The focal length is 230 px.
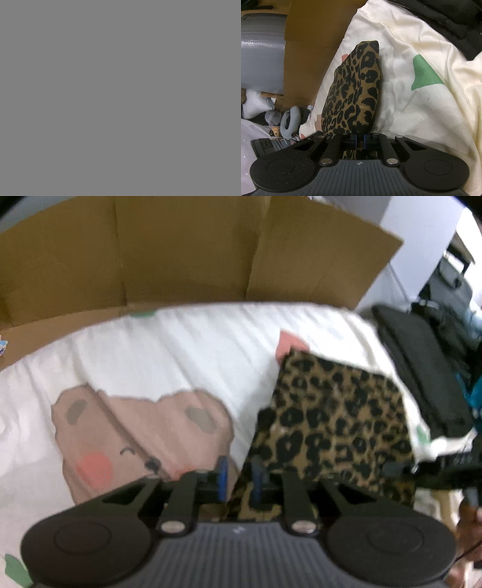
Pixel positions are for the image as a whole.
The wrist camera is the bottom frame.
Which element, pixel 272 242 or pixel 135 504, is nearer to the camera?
pixel 135 504

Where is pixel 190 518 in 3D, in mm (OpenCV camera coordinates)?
(-17, 35, 64)

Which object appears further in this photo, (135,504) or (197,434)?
(197,434)

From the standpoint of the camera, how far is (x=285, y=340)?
0.881 ft

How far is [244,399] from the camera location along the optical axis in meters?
0.221

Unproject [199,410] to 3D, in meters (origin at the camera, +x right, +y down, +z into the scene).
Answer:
(-0.039, 0.001, 0.205)

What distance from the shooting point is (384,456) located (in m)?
0.216

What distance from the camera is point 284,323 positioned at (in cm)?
28.5

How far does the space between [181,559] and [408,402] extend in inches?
14.04

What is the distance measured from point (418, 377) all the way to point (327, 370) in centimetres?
20.6

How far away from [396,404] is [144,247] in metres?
0.412

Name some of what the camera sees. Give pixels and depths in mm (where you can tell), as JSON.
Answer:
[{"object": "white sheet", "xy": [181, 340], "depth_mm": 237}, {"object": "pink bear", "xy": [136, 431], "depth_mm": 181}, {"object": "leopard-print garment", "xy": [332, 422]}]

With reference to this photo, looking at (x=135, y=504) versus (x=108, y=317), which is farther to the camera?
(x=108, y=317)

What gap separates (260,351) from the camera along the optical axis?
0.253 meters

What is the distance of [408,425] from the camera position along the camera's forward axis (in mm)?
248

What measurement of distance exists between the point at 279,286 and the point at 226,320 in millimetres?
138

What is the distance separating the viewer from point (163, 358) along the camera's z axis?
22.2 cm

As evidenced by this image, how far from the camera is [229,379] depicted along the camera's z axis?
227 millimetres
